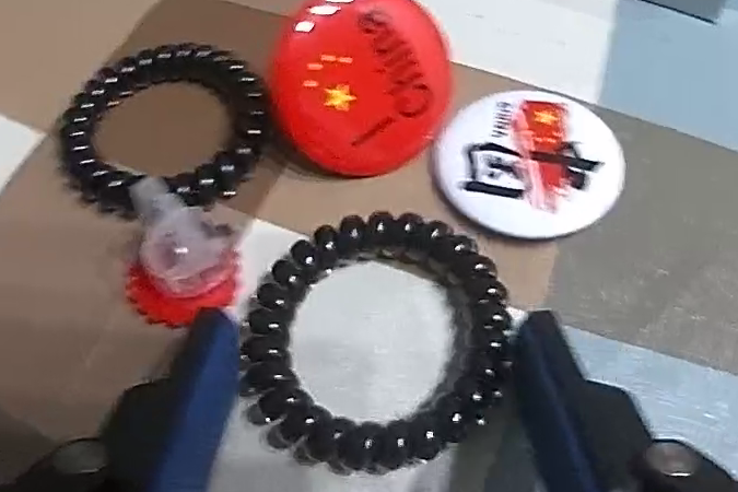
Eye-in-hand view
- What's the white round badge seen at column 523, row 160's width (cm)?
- I'd put it at 4.4 cm.
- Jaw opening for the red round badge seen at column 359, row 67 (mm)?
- About 42 mm across.
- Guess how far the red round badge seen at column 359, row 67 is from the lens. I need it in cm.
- Around 14.4 cm.
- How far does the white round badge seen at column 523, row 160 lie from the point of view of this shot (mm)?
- About 147 mm from the camera.
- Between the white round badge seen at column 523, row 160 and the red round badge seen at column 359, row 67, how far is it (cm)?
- Roughly 4.1 cm.
